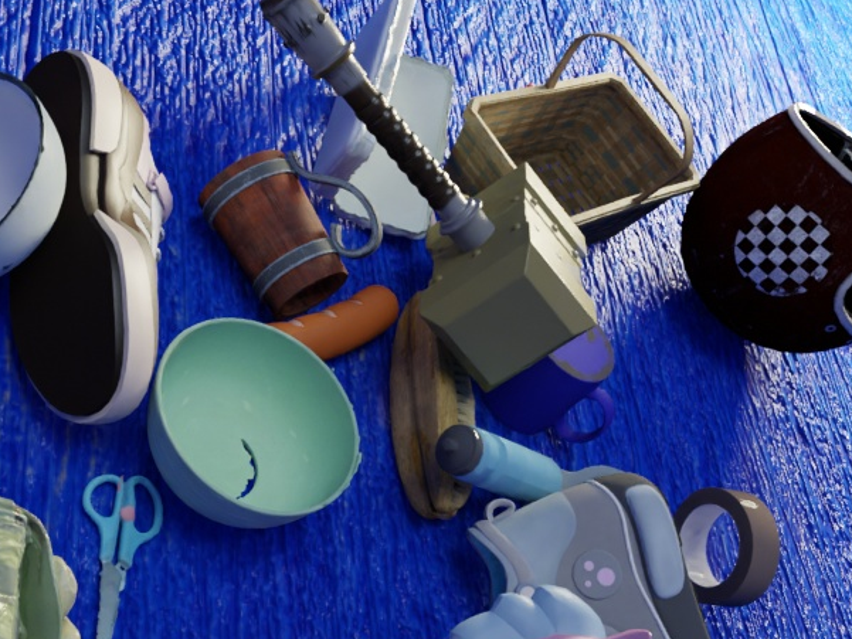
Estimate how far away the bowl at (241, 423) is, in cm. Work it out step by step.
Edge pixels: (147, 426), (358, 427)
Physical size parallel to the image plane ≈ 14.3 cm
Apparent size = sqrt((358 - 147)^2 + (427 - 426)^2) = 211 px
Focal length ≈ 1300 px
Depth = focal length * physical size / apparent size = 1300 * 14.3 / 211 = 88.1 cm
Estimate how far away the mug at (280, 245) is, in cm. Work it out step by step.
Edge pixels: (247, 155), (338, 291)
Physical size parallel to the image plane ≈ 12.6 cm
Apparent size = sqrt((338 - 247)^2 + (291 - 155)^2) = 164 px
Depth = focal length * physical size / apparent size = 1300 * 12.6 / 164 = 99.9 cm
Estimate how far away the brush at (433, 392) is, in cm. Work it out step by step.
Edge pixels: (418, 293), (418, 515)
Physical size parallel to the image plane ≈ 17.2 cm
Apparent size = 515 - 293 = 222 px
Depth = focal length * physical size / apparent size = 1300 * 17.2 / 222 = 100.7 cm
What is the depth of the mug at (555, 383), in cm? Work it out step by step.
Edge pixels: (494, 418), (613, 352)
Physical size parallel to the image plane ≈ 11.3 cm
Apparent size = sqrt((613 - 494)^2 + (418 - 352)^2) = 136 px
Depth = focal length * physical size / apparent size = 1300 * 11.3 / 136 = 108.0 cm
